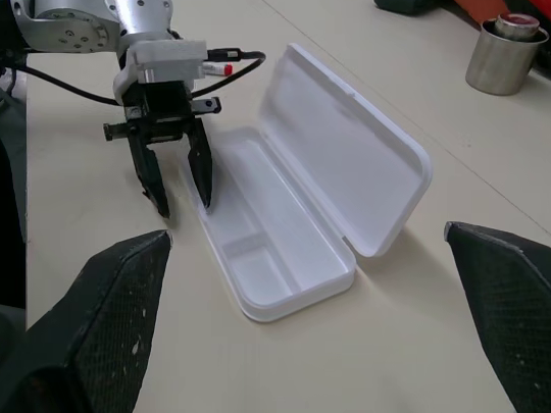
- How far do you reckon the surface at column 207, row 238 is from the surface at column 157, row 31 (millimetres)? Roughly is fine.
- 179 mm
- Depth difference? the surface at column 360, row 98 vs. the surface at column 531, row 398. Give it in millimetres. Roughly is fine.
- 239 mm
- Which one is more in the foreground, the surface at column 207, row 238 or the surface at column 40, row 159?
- The surface at column 207, row 238
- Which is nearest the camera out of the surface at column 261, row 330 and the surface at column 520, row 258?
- The surface at column 520, row 258
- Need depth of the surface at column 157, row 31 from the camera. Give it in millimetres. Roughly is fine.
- 336 mm
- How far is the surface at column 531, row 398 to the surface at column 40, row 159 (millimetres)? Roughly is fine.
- 430 mm
